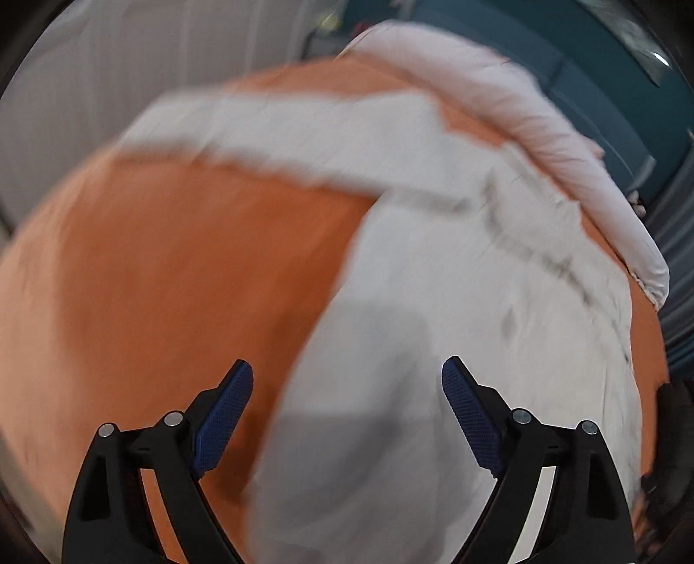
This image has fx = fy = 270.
[request] From where this photo was taken, how far away is the surface at (536,409)? A rough figure will do. Reply in plain English.
[reply] Looks like 15cm.
[request] The surface at (327,214) is how far from the camera? A rough figure will do. Reply in plain English.
[reply] That's 22cm.
[request] Of the surface at (526,101) and the surface at (458,191), which is a longer way from the camera? Reply in plain English.
[reply] That's the surface at (526,101).
[request] For this image, is the camera closer to the surface at (353,474) or not, when compared with the surface at (565,350)? Yes or no?
[reply] Yes.
